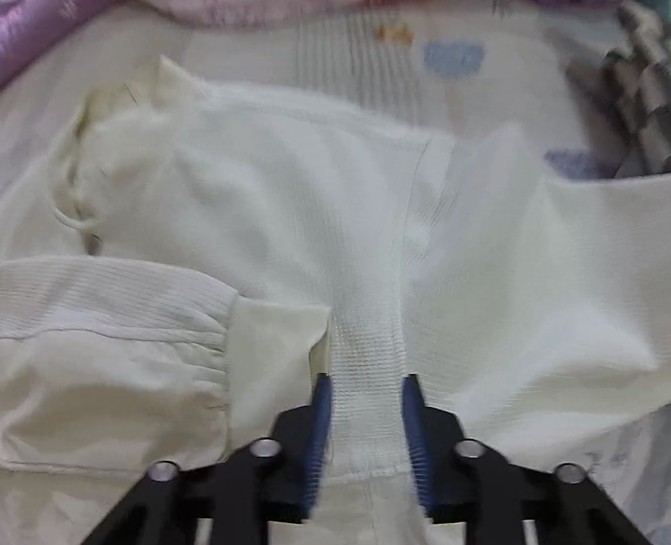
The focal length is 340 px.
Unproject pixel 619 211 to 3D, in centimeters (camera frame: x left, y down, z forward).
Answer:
(-20.5, -5.2, 18.5)

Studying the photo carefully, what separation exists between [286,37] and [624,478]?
502 mm

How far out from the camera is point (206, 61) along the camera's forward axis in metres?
0.265

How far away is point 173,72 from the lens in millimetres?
245

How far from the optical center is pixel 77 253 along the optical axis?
21.1 cm

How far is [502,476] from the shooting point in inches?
2.31

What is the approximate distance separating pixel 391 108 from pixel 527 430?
24.5 cm

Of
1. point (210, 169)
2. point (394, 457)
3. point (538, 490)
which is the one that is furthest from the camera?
point (210, 169)

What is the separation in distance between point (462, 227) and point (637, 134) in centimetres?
21.6

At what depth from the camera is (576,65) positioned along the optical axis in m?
0.258

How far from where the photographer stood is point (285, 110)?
0.239m

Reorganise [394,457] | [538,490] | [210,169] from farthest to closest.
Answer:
[210,169], [394,457], [538,490]

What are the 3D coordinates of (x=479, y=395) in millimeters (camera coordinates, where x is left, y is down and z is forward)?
(-81, 69, 173)

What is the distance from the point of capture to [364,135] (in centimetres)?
23.0

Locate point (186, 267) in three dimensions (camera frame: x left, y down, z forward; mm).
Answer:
(96, -5, 206)

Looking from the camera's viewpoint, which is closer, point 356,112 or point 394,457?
point 394,457

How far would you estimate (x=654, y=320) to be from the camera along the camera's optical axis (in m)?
0.158

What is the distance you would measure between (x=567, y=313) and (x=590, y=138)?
0.612ft

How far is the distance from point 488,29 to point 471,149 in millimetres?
181

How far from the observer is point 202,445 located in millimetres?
181

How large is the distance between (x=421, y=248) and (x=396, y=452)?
122 mm

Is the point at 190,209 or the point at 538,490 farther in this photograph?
the point at 190,209
